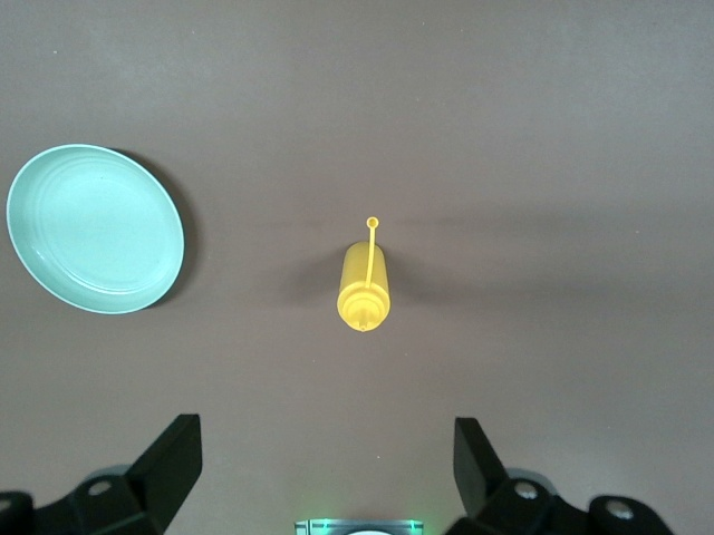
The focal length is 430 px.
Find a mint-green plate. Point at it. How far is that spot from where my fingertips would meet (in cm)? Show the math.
Where the fingertips would meet: pixel (331, 426), depth ≈ 16.4 cm
Mint-green plate: pixel (95, 225), depth ≈ 50.5 cm
Ahead = object depth − fingertip depth = 50.5 − 16.4 = 34.1 cm
Right of the fingertips ≈ -30.1 cm
Down from the fingertips ≈ -11.1 cm
Distance = √(ahead² + right² + down²) = √(34.1² + (-30.1)² + (-11.1)²) = 46.8 cm
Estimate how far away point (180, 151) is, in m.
0.482
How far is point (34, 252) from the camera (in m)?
0.507
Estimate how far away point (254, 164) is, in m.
0.485
